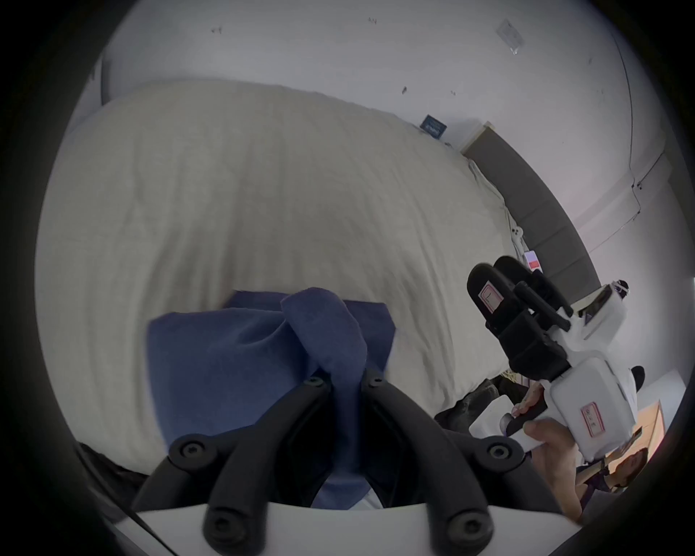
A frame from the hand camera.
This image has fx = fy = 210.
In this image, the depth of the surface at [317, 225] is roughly 11 in.
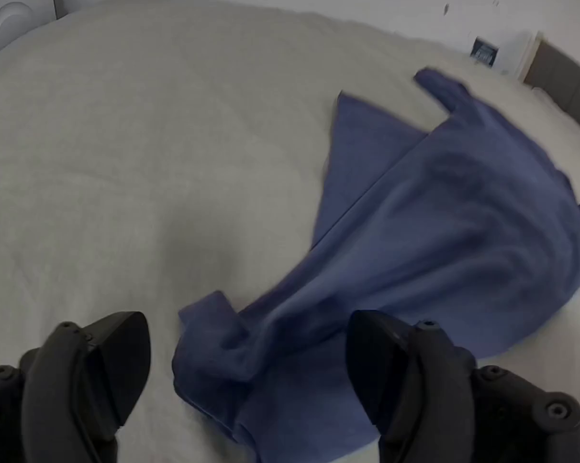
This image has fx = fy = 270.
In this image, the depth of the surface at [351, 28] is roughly 25 in.
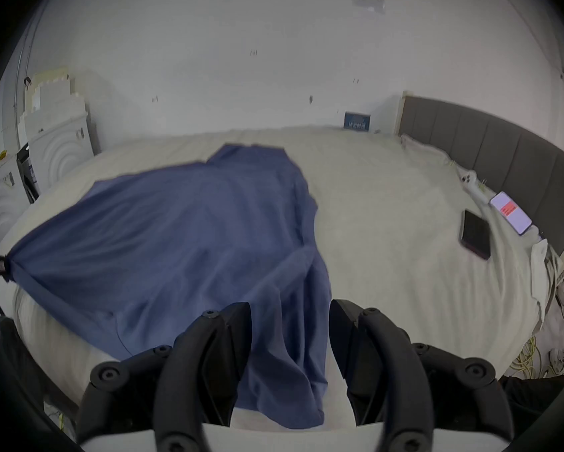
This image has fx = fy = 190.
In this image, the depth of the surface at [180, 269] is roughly 8 in.
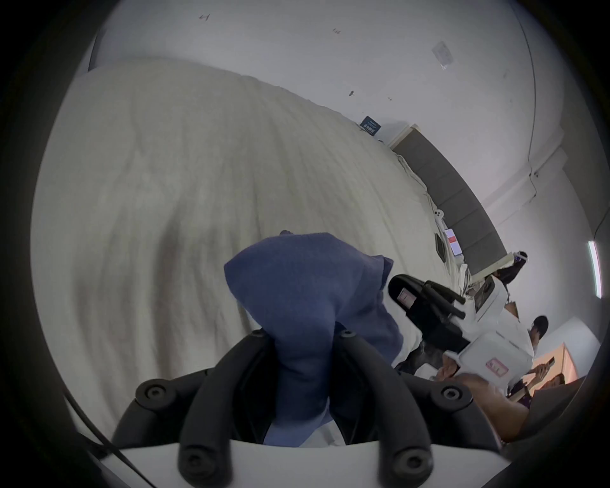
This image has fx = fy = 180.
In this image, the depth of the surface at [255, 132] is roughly 12 in.
